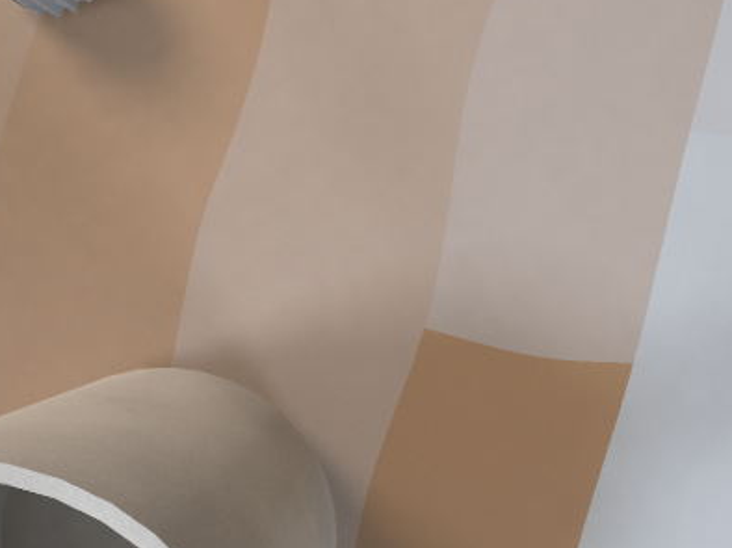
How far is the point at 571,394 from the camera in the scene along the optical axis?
0.554ft

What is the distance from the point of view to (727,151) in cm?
16.4

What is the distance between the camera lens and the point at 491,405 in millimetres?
171

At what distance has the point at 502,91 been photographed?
16.9 cm

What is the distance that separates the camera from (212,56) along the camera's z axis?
176 millimetres

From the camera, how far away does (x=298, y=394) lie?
175 mm

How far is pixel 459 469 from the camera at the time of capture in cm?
17.2

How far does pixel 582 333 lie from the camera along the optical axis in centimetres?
16.8

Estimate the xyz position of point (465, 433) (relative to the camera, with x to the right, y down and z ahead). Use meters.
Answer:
(0.027, 0.043, 0.172)

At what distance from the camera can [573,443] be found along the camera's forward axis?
16.9 cm

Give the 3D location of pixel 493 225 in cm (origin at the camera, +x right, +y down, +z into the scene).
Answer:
(3.4, -1.3, 17.0)

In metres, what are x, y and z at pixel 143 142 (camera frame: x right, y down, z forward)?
(-0.057, -0.034, 0.178)
